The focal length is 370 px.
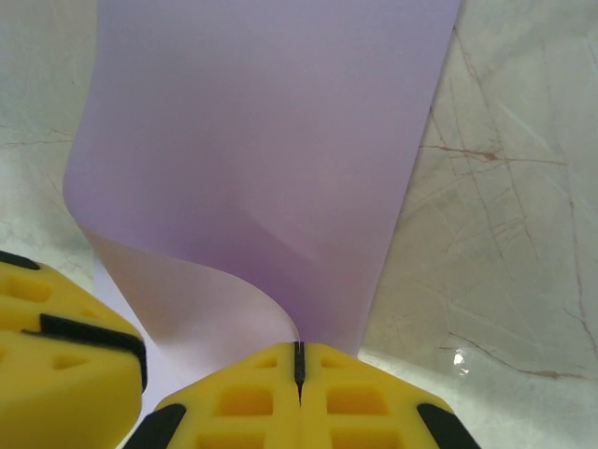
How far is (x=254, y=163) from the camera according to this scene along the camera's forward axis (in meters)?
0.100

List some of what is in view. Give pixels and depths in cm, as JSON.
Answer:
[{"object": "purple sheet", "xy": [262, 159], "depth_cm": 9.9}]

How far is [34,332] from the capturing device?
6.9 centimetres

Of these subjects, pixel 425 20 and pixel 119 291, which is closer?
pixel 425 20

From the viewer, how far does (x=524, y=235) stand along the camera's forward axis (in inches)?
3.19

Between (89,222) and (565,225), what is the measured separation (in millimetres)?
140

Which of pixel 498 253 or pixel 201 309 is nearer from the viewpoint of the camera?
pixel 498 253

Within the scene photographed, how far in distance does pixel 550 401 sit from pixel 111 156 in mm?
140

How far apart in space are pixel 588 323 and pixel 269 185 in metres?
0.081

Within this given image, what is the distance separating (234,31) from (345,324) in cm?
8.3

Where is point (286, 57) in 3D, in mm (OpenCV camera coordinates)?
(-2, -42, 90)

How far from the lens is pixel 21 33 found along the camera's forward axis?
0.388 feet

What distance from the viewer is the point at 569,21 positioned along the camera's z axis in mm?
70

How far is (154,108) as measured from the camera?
10.7 centimetres

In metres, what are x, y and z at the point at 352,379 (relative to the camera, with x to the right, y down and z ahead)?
(0.011, 0.030, 0.072)

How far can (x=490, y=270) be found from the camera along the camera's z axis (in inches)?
3.37

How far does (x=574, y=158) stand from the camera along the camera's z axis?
0.075m

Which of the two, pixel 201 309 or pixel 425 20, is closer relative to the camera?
pixel 425 20
